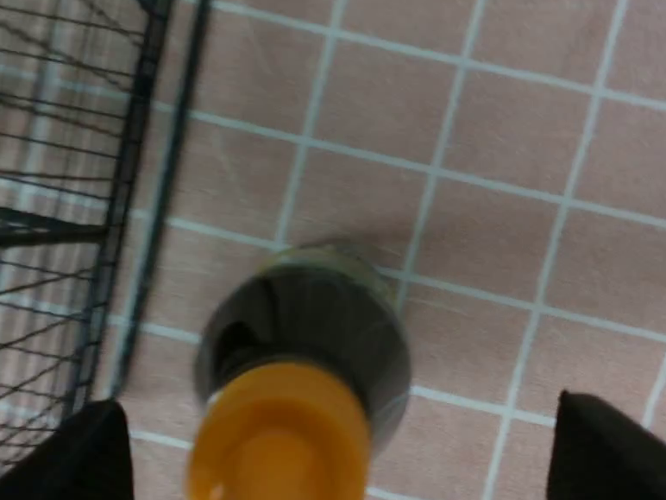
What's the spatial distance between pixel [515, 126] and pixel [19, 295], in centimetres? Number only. 19
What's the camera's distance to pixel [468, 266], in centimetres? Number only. 28
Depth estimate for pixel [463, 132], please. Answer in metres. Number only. 0.27
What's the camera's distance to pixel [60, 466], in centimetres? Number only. 9
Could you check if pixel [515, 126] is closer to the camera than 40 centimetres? yes
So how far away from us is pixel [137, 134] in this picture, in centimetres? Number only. 27
